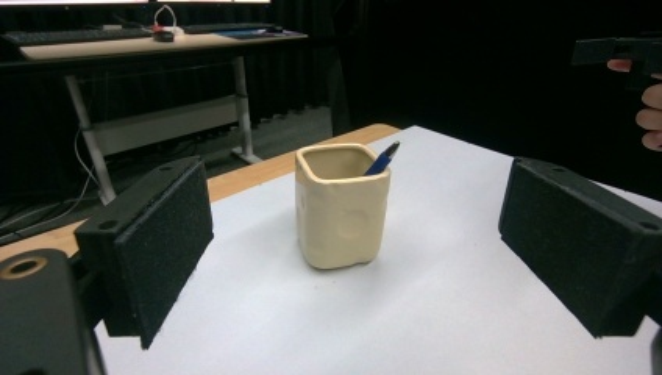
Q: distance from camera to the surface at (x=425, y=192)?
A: 50 centimetres
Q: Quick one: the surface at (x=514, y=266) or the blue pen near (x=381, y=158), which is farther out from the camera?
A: The surface at (x=514, y=266)
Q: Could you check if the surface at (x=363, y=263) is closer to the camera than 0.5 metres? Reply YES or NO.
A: YES
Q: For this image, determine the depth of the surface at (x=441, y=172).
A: 56 centimetres
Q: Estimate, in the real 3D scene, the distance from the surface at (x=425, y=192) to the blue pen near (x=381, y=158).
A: 21 centimetres
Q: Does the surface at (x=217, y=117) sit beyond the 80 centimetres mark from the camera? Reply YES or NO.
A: YES
